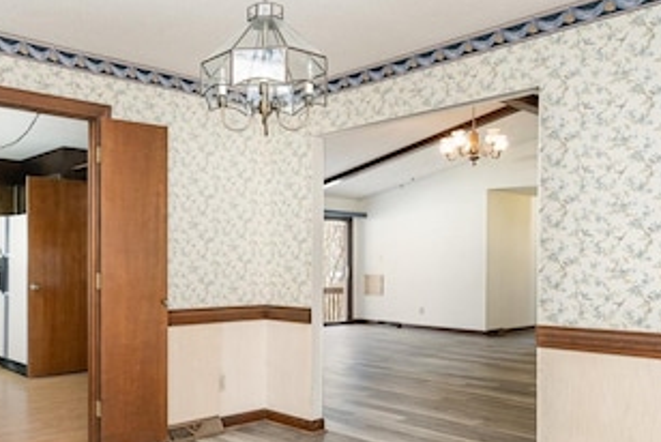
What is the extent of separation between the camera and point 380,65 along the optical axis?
174 inches

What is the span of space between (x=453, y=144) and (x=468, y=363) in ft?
9.02

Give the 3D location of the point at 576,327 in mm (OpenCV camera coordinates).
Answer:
(1254, 574, 3495)

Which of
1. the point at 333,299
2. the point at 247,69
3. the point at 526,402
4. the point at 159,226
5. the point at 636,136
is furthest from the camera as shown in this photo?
the point at 333,299

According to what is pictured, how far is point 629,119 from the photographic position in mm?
3388

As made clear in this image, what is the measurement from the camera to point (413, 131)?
8956 millimetres

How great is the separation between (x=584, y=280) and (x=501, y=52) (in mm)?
1368

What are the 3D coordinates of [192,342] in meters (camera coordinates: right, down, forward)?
(-1.02, 0.89, 4.38)

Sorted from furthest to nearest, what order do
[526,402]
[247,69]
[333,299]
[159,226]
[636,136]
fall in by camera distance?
[333,299], [526,402], [159,226], [636,136], [247,69]

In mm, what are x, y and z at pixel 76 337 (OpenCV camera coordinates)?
(-2808, 1292, 6407)

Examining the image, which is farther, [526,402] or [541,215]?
[526,402]

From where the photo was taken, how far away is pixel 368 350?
8882 mm

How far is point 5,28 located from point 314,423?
3359 millimetres

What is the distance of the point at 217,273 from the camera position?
4578mm

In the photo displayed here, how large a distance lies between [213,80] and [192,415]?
295 cm

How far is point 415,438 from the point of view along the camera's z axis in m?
4.48

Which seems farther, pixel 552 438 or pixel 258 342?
pixel 258 342

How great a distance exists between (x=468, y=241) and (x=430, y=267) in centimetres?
88

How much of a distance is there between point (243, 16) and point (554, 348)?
2481 millimetres

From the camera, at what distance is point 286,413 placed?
4.70 meters

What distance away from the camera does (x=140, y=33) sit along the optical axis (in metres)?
3.64

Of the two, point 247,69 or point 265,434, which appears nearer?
point 247,69

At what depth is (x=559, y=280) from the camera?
3570mm
